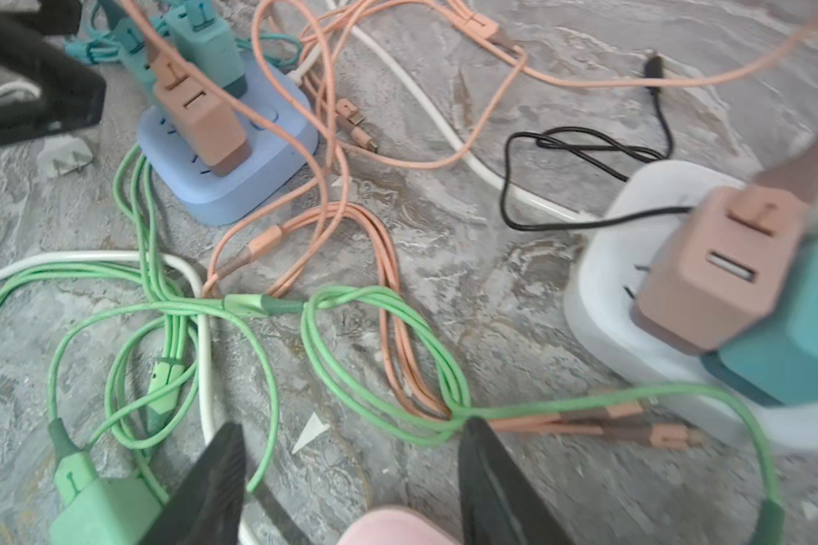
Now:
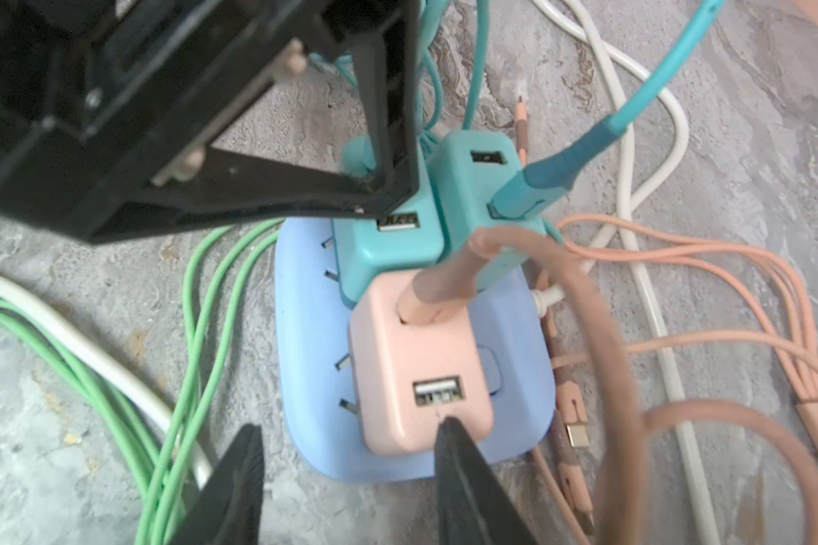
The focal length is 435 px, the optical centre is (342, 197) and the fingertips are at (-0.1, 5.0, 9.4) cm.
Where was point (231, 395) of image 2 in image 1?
[171, 227]
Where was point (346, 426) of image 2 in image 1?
[211, 178]
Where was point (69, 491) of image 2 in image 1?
[110, 317]
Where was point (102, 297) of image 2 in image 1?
[77, 238]
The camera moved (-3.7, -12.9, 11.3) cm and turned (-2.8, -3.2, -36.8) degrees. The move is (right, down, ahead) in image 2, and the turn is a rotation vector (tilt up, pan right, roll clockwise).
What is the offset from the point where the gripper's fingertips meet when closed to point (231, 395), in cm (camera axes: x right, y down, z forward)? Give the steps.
In image 1: (171, 227)
Lens distortion: small
Without the rotation = (171, 227) rotated by (2.8, 3.2, 36.8) degrees = (219, 108)
Parallax in y = 108 - 395 = -287 px
Pixels from centre = 108 - 197 = -89 px
Depth = (focal length * move down - pixels from centre * move ahead) / parallax = (435 * (-12.9) - (-89) * 11.3) / (-287) = (-5611.5 - (-1005.7)) / (-287) = -4605.8 / (-287) = 16.0 cm
Right of the camera ≈ -4.1 cm
Down from the camera ≈ 6.8 cm
Offset = (right, down, depth) - fingertips = (-4.1, 6.8, 16.0) - (-0.1, 5.0, 9.4) = (-4.0, 1.8, 6.6) cm
Between the fingers? no
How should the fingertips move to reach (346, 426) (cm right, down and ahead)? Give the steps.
In image 1: (211, 178)
Lens distortion: small
Without the rotation = (211, 178) rotated by (2.8, 3.2, 36.8) degrees = (278, 92)
Parallax in y = 92 - 426 = -334 px
Pixels from centre = 92 - 197 = -105 px
Depth = (focal length * move down - pixels from centre * move ahead) / parallax = (435 * (-12.9) - (-105) * 11.3) / (-334) = (-5611.5 - (-1186.5)) / (-334) = -4425 / (-334) = 13.2 cm
Right of the camera ≈ 0.1 cm
Down from the camera ≈ 6.5 cm
Offset = (right, down, depth) - fingertips = (0.1, 6.5, 13.2) - (-0.1, 5.0, 9.4) = (0.2, 1.5, 3.8) cm
Between the fingers? no
